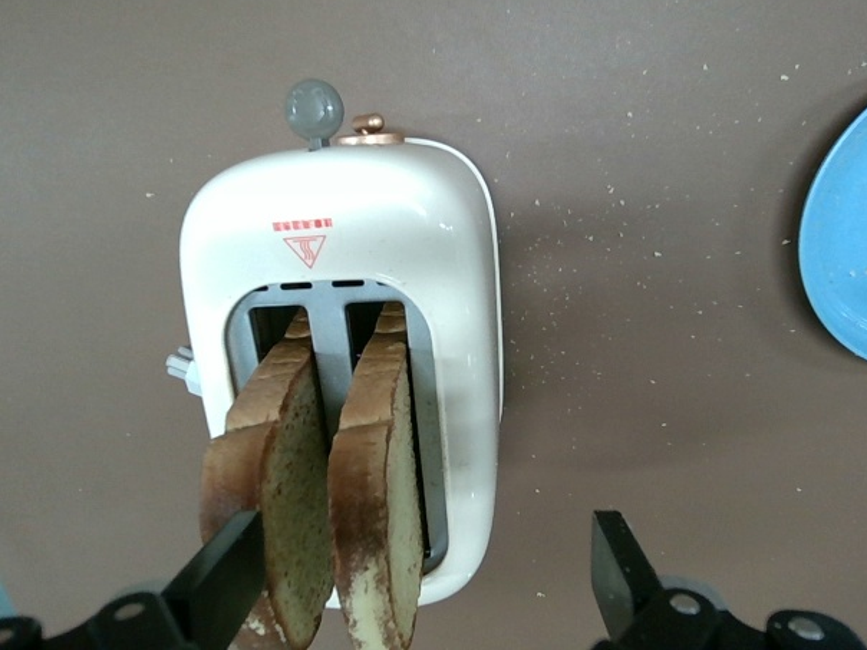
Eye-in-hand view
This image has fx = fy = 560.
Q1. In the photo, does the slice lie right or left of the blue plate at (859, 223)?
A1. left

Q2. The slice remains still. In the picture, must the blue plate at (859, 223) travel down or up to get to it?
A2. down

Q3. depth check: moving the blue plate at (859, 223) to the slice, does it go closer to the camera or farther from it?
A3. closer

